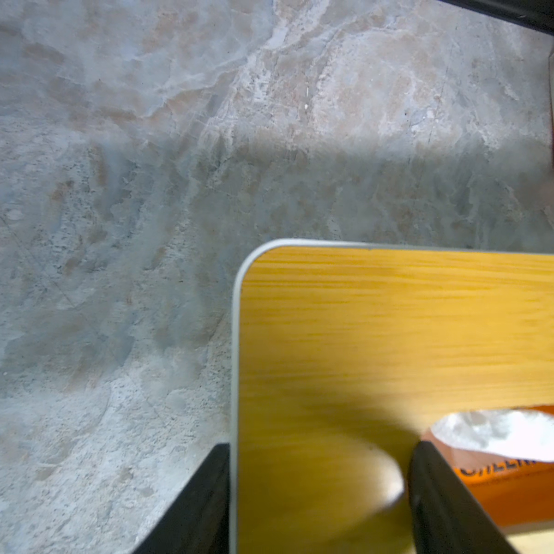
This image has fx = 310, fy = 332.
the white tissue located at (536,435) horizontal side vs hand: right
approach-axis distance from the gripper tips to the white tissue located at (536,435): 1.6cm
